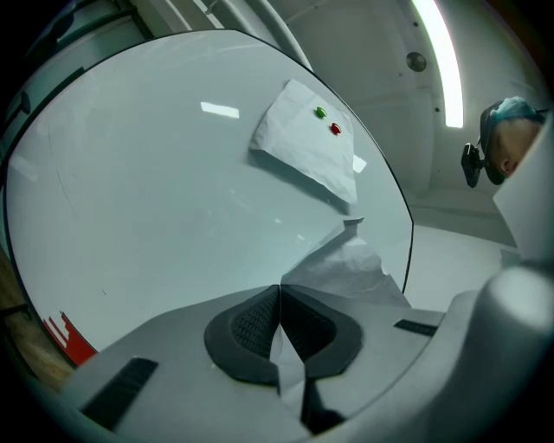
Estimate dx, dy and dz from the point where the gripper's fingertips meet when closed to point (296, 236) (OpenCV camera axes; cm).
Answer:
(1.6, -3.3, 5.7)

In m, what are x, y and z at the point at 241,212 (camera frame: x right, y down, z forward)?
(-0.041, -0.009, 0.140)

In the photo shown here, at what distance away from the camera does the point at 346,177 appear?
0.748 feet

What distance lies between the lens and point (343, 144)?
0.25 meters

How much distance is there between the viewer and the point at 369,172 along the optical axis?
0.29 metres

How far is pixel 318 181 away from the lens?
0.606 feet

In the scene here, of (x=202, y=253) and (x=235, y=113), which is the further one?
(x=235, y=113)

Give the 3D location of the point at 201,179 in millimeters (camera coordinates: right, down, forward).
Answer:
(-82, -44, 125)

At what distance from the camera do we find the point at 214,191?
0.13m

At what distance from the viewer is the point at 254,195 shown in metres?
0.15

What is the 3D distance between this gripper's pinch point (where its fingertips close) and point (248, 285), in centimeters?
4.9

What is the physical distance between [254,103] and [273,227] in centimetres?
20.2

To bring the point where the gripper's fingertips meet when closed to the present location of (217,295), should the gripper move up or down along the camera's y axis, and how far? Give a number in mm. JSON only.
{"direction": "down", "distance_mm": 24}

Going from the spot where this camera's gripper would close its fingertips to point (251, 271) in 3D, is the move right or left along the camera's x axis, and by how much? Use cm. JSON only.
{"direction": "left", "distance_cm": 3.7}

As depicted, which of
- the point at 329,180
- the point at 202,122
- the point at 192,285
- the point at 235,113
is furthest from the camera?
the point at 329,180

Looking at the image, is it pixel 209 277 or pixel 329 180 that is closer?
pixel 209 277

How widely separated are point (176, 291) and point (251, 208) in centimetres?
11.7

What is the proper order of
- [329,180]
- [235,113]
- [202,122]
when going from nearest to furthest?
[202,122], [235,113], [329,180]

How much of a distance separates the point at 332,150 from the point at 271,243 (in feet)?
0.70

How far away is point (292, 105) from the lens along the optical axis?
203mm

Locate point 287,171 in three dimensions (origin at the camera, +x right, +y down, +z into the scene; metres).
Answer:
(0.014, -0.069, 0.175)

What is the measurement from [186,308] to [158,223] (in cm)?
9.1

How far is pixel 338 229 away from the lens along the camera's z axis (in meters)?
0.20

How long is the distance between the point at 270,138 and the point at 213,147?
76 mm

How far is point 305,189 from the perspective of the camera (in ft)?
0.60

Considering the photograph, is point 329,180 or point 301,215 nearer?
point 301,215
